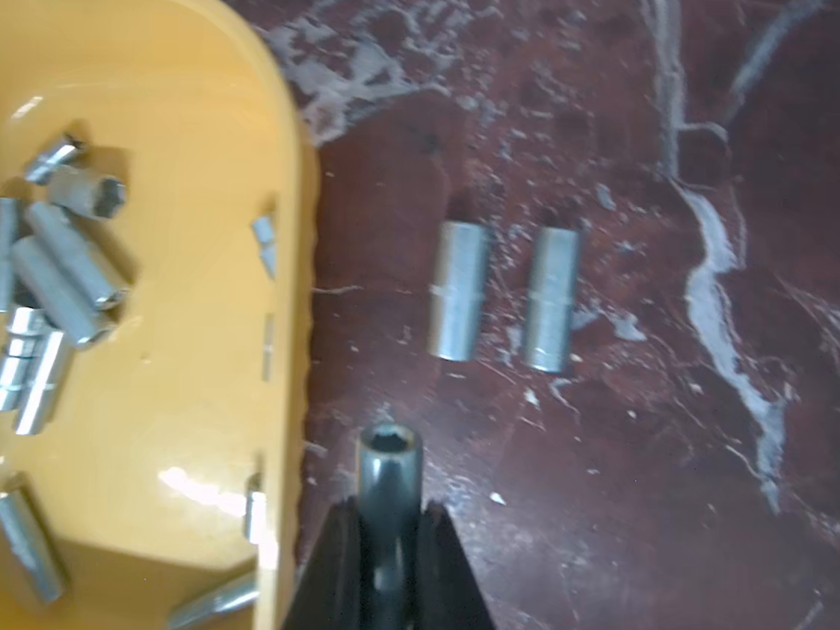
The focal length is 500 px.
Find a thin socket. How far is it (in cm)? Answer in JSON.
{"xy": [63, 303], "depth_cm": 20.2}
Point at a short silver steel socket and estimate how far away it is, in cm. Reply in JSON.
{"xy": [456, 291], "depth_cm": 18.0}
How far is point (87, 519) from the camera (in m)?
0.222
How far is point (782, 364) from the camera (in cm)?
18.3
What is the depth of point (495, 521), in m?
0.201
